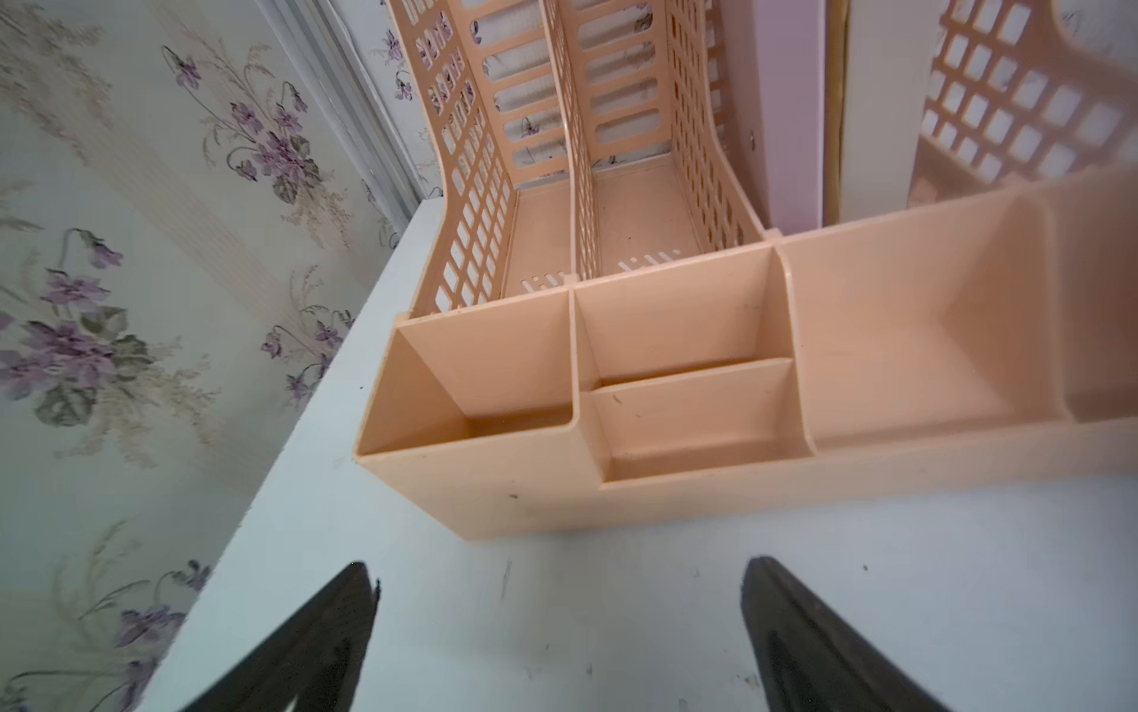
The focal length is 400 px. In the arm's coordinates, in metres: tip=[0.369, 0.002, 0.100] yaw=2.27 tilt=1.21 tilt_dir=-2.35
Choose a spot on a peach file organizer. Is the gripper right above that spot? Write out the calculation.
Peach file organizer: at (677, 401)
Spot straight below the gripper: (616, 642)
Gap right in the picture ≈ 0.038 m
Gap up in the picture ≈ 0.072 m
Picture right, in the arm's axes = (cos(yaw), sin(yaw)) = (cos(2.27), sin(2.27)) = (-0.644, 0.765)
Picture up, in the arm's axes = (-sin(yaw), cos(yaw)) = (-0.765, -0.644)
Move = gap right × picture right + gap up × picture up = 0.038 × (-0.644, 0.765) + 0.072 × (-0.765, -0.644) = (-0.080, -0.017) m
Target = tip + move = (0.369, 0.002) + (-0.080, -0.017) = (0.289, -0.015) m
Distance to move = √((-0.080)² + (-0.017)²) = 0.082 m
Lined up (within 0.02 m)? 0.082 ≥ 0.02, so no
